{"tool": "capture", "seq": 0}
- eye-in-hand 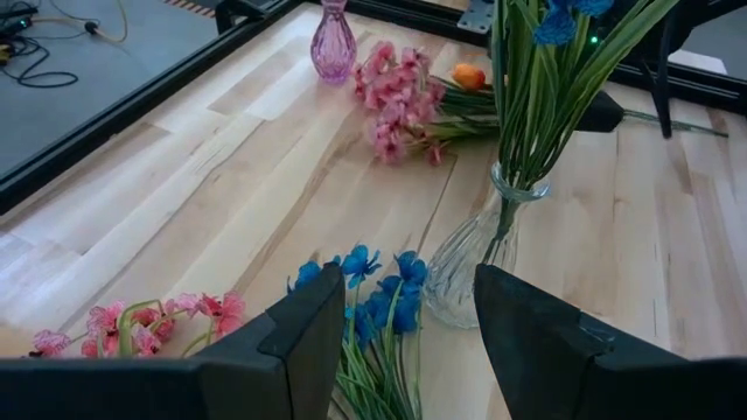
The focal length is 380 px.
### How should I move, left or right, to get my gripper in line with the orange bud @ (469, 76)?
right

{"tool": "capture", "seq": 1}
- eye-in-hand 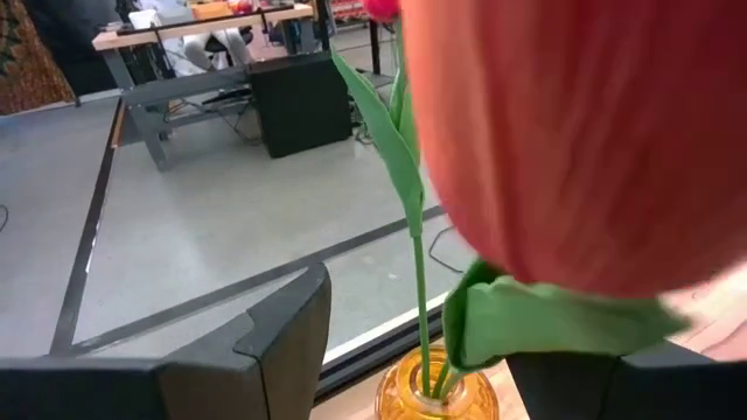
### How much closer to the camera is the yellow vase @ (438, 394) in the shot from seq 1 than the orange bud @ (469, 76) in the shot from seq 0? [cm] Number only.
27.4

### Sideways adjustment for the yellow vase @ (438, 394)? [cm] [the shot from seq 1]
right: 2.4

